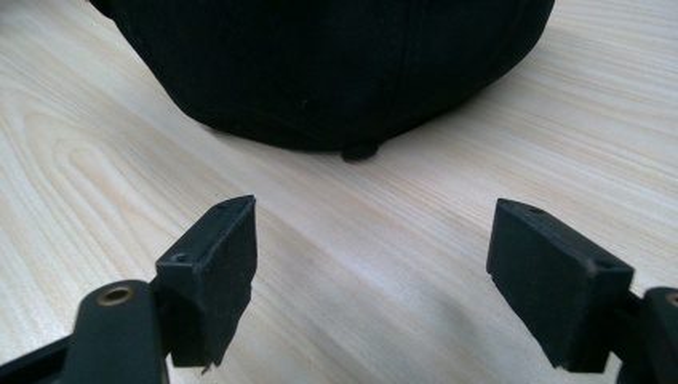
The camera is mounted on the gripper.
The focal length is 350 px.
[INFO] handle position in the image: not found
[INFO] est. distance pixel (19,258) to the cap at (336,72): 15cm
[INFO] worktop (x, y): (96,151)
